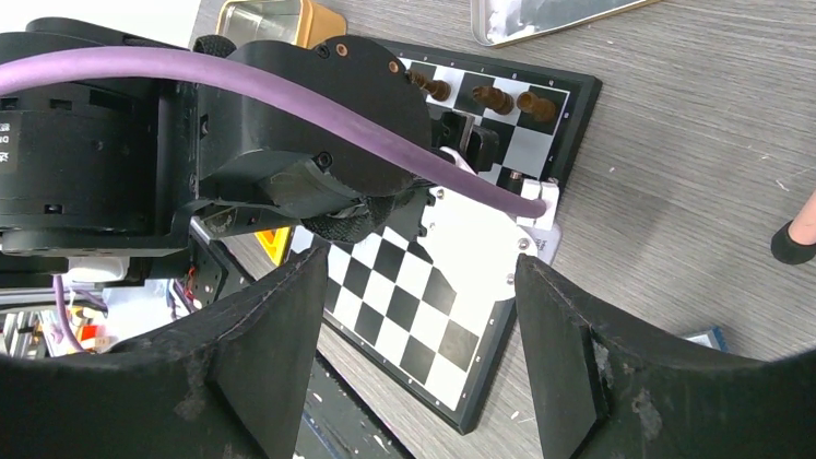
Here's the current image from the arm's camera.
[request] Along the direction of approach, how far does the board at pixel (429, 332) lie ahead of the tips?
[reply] The gripper's remaining advance to be level with the board at pixel (429, 332) is 8.7 centimetres.
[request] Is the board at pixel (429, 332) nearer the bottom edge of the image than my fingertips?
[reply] Yes.
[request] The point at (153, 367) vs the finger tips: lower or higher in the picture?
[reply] In the picture, the point at (153, 367) appears lower than the finger tips.
